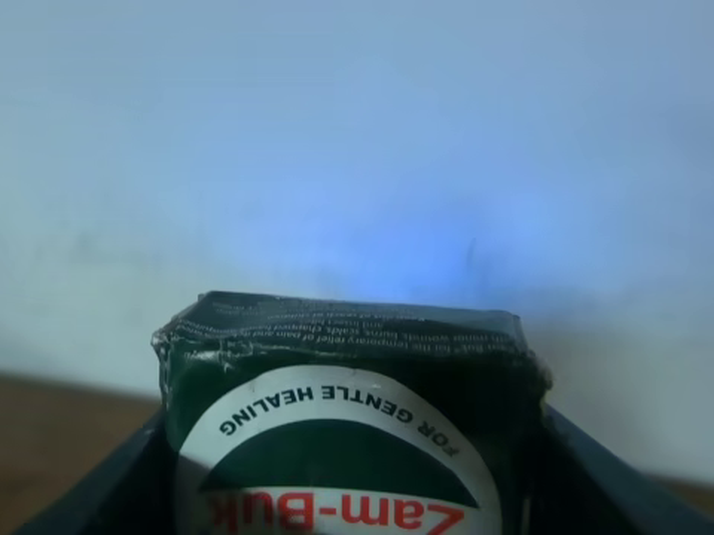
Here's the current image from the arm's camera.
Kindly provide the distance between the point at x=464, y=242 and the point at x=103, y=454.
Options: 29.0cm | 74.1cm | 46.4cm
29.0cm
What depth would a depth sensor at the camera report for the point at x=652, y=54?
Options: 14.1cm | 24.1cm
14.1cm
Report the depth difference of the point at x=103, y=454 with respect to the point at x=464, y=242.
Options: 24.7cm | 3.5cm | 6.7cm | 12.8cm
12.8cm
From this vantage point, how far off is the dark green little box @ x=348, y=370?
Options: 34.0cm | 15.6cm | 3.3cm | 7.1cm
7.1cm
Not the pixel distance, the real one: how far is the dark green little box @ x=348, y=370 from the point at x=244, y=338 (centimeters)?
1.7cm
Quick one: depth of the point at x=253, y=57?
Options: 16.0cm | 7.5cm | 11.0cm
16.0cm
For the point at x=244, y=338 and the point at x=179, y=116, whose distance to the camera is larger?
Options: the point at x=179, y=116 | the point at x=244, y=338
the point at x=179, y=116
